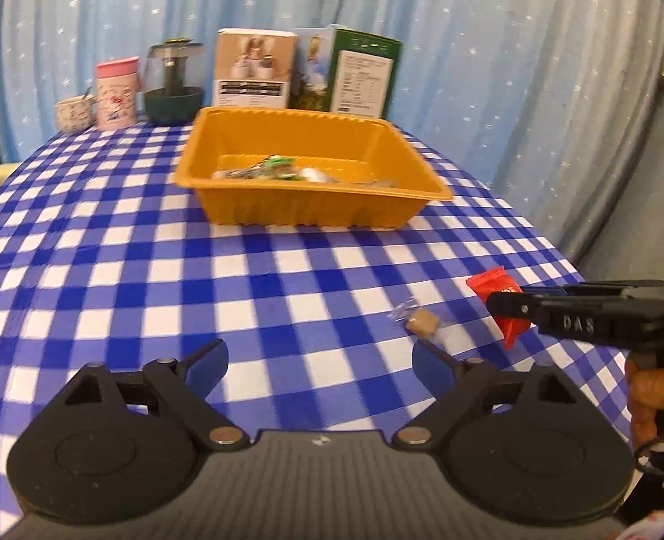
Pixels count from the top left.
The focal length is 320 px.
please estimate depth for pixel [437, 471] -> The depth is 49 mm.
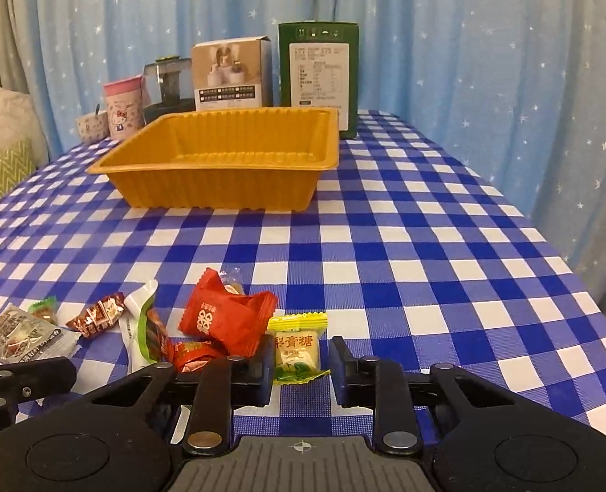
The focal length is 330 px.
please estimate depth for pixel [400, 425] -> The depth is 60 mm.
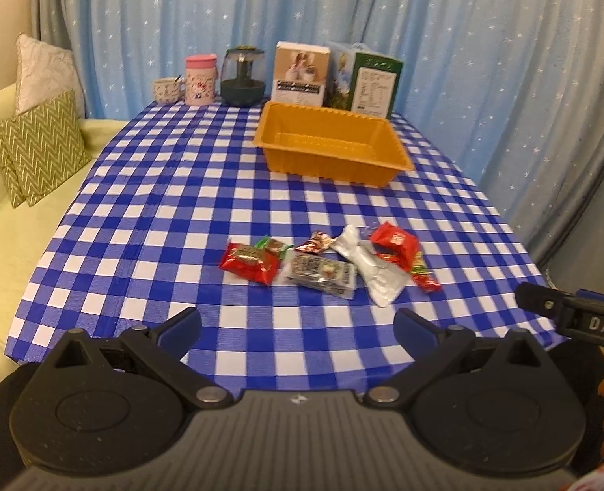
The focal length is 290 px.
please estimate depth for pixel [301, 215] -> The depth is 431 mm.
